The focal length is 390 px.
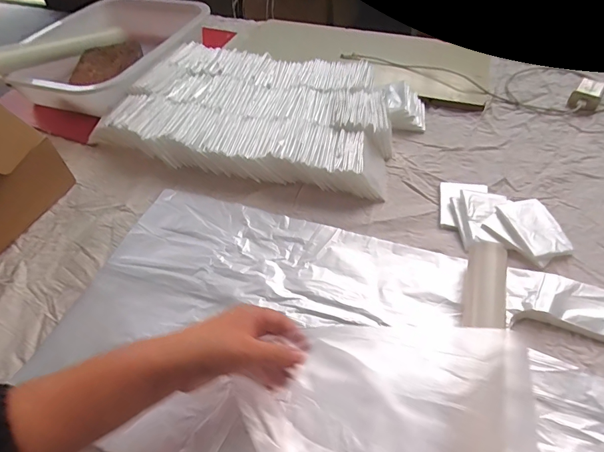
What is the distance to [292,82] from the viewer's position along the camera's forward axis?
0.662 meters

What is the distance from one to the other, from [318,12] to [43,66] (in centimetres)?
110.9

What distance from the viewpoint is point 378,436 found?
348mm

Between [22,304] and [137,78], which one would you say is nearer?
[22,304]

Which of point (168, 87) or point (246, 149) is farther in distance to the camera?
point (168, 87)

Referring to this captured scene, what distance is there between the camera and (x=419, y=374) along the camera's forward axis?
1.084 ft

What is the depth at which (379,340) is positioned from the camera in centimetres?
35.5

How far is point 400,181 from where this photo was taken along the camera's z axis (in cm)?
57.1

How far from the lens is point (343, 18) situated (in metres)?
1.571

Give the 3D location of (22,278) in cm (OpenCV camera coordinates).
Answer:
(-33.4, 6.2, 46.9)

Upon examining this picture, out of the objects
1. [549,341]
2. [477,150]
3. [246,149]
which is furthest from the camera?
[477,150]

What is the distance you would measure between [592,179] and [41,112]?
36.75 inches

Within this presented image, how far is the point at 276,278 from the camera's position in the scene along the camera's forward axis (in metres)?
0.457

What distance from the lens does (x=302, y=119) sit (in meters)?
0.590

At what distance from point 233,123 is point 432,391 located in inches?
17.64

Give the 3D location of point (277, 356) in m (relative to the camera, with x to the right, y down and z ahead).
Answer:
(-0.020, 0.109, 0.327)

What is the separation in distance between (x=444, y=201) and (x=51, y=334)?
49.9 cm

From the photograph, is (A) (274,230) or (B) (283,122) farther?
(B) (283,122)

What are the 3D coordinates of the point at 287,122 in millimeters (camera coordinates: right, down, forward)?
(-21, -155, 588)

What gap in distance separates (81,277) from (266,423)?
11.86 inches

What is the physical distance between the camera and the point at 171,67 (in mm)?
687

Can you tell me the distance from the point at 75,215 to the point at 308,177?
32.6 cm

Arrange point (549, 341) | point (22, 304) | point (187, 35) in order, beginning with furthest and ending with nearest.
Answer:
point (187, 35) > point (22, 304) > point (549, 341)
